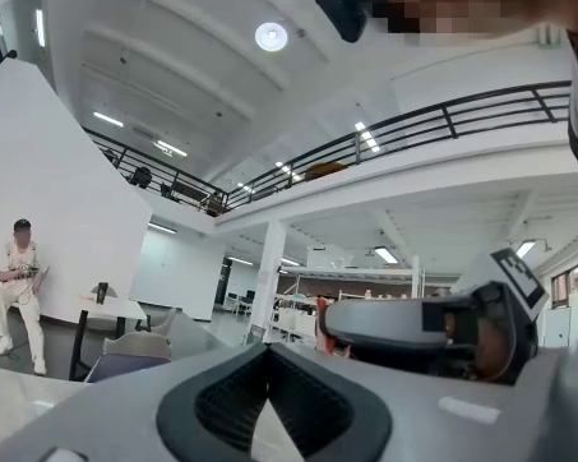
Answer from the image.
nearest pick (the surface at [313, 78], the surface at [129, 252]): The surface at [129, 252].
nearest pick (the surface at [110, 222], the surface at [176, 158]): The surface at [110, 222].
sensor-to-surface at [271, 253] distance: 3.02m.
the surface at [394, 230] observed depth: 3.20m.
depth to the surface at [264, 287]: 2.88m.
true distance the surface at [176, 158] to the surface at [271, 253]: 6.66m.
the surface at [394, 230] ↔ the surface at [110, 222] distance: 4.50m.
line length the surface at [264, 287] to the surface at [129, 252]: 2.13m.
